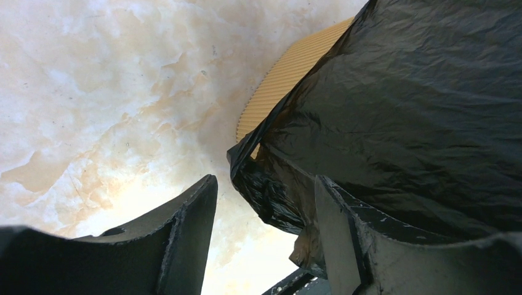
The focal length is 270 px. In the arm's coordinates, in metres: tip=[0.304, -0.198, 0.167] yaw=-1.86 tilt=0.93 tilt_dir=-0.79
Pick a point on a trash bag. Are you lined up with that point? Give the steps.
Trash bag: pixel (396, 121)
Going straight down, the gripper lands at: (187, 155)
Error right in the picture ≈ 0.053 m
Error up in the picture ≈ 0.033 m
Picture right, in the arm's axes = (cos(yaw), sin(yaw)) = (cos(-1.86), sin(-1.86)) = (-0.285, -0.958)
Picture up, in the arm's axes = (-sin(yaw), cos(yaw)) = (0.958, -0.285)
Move = error right × picture right + error up × picture up = 0.053 × (-0.285, -0.958) + 0.033 × (0.958, -0.285) = (0.017, -0.060) m
Target = tip + move = (0.304, -0.198) + (0.017, -0.060) = (0.321, -0.258) m
Distance to move = √(0.017² + (-0.060)²) = 0.062 m
Lined up (within 0.02 m)? 0.062 ≥ 0.02, so no
